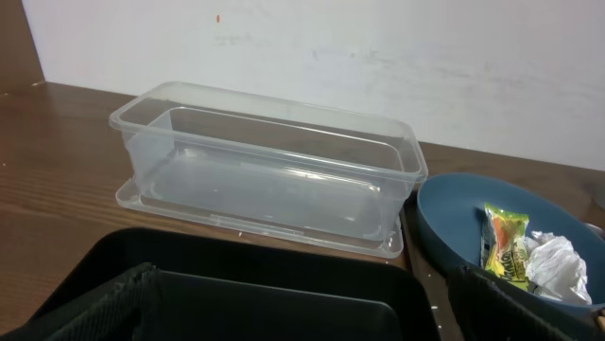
How far to the left or right of where the gripper is pointing is the bowl @ <455, 193>? Use inches. Answer in JSON. Count right as positive. -> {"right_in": 7.9}
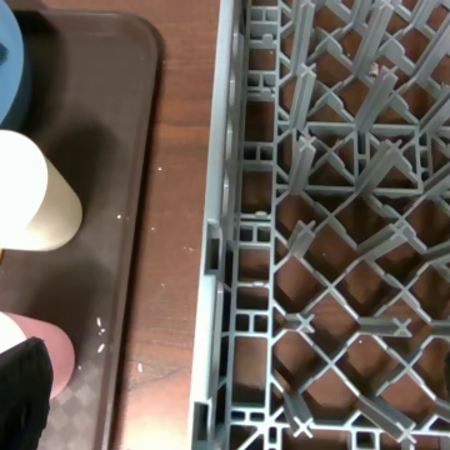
How far to the left or right of where the gripper is pointing is the dishwasher rack @ <426, 213>? Use inches. Answer in JSON. Count right as positive. -> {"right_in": 5.7}
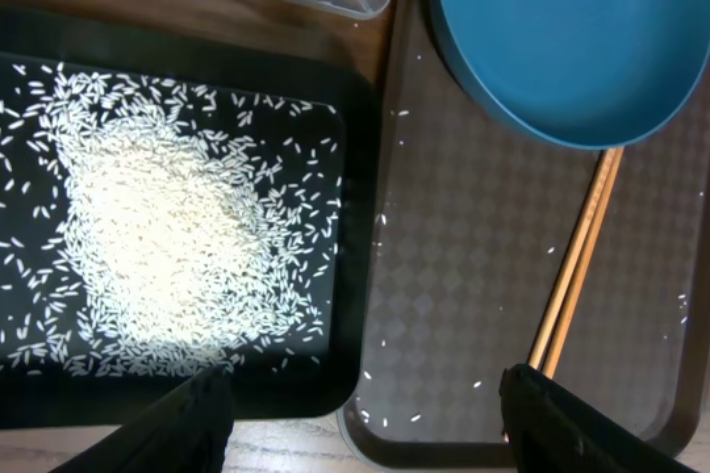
How far to the left or right of where the gripper is pointing is the black tray @ <8, 33>? Use inches. Answer in JSON. Positive means right. -> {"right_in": -6.6}
